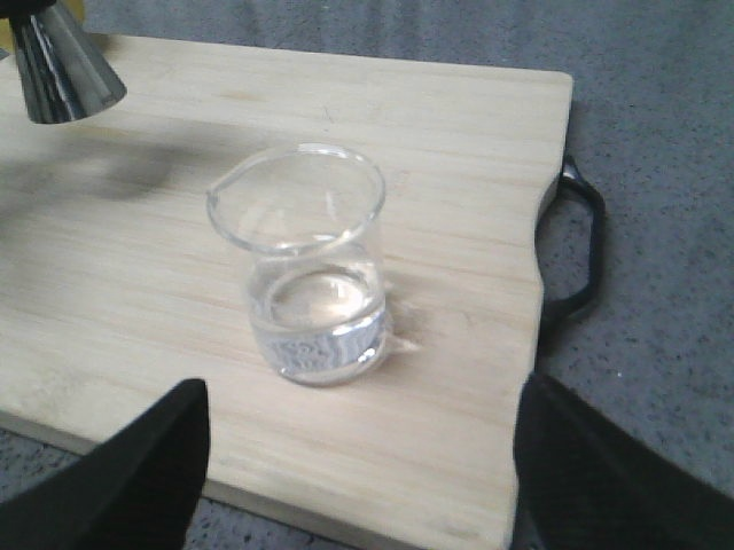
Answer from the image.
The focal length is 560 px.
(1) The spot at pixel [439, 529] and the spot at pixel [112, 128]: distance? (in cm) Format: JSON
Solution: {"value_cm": 26.7}
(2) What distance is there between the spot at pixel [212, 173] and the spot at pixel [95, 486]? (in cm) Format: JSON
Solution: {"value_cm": 21.0}
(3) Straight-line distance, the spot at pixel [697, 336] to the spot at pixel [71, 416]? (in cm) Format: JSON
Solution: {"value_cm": 21.5}
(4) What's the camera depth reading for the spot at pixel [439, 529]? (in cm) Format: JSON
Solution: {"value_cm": 14.4}
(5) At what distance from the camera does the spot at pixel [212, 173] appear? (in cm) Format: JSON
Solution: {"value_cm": 26.9}
